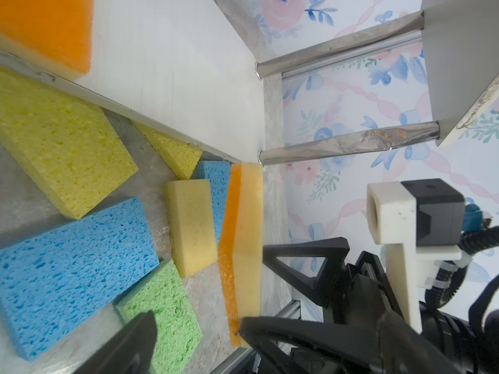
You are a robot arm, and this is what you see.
> As viewed from the wrist camera, by how much is the bright yellow sponge near column 54, row 130 above or below the gripper's line?
Up 3.5 cm
> How far does the bright yellow sponge near column 54, row 130 sit to either side of the jaws?
Left 16.8 cm
> How far is the green sponge near column 159, row 294 from where the fingertips are?
21.8 cm
> how much further does the gripper need to advance to be level with the bright yellow sponge near column 54, row 130
12.8 cm
